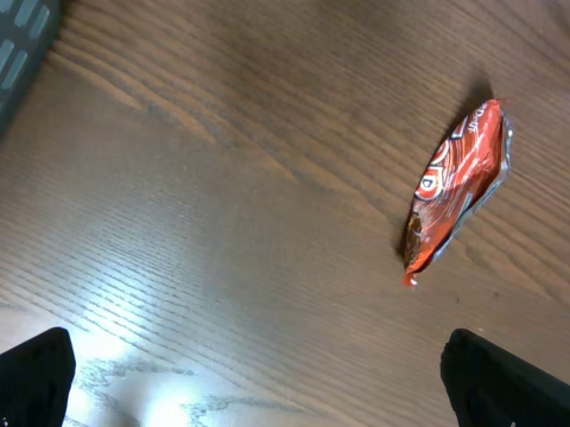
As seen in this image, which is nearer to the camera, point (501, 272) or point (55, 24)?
point (55, 24)

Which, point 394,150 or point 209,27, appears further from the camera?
point 394,150

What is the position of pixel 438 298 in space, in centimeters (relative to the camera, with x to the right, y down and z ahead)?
(13.8, 7.7, 35.7)

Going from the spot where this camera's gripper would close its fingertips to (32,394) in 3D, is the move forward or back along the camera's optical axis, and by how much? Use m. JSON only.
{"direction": "back", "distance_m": 0.019}

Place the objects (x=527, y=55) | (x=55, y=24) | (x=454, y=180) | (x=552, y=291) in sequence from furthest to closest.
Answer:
(x=552, y=291)
(x=527, y=55)
(x=454, y=180)
(x=55, y=24)

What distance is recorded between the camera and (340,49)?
321mm

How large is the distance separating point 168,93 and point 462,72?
251mm

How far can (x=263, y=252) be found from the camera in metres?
0.323

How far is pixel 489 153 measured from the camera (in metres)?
0.317

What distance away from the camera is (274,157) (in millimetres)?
318

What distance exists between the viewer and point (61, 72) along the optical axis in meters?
0.281

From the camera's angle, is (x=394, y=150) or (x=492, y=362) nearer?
(x=492, y=362)

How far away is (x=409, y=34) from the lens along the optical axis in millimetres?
331

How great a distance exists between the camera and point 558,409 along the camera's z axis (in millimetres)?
63

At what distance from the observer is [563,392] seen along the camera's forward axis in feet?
0.219

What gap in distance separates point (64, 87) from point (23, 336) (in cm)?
20.0

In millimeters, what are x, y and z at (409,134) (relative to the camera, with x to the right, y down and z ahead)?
(106, -68, 338)

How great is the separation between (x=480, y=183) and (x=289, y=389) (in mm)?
236

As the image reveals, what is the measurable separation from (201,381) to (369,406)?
155 millimetres

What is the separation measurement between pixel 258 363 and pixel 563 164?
33.0cm

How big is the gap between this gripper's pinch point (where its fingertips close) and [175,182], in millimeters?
232

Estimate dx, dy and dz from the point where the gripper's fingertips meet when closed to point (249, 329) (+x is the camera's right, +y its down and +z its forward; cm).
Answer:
(-2.2, 6.5, 23.2)

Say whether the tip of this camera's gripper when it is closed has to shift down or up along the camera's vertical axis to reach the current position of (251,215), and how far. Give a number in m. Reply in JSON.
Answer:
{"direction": "up", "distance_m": 0.032}

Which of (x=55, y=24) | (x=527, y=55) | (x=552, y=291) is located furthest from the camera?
(x=552, y=291)

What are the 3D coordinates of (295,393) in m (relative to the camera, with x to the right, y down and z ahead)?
(0.008, 0.158, 0.339)

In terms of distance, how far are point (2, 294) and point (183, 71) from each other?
0.227 meters

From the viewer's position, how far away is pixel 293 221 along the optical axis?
32.6 cm
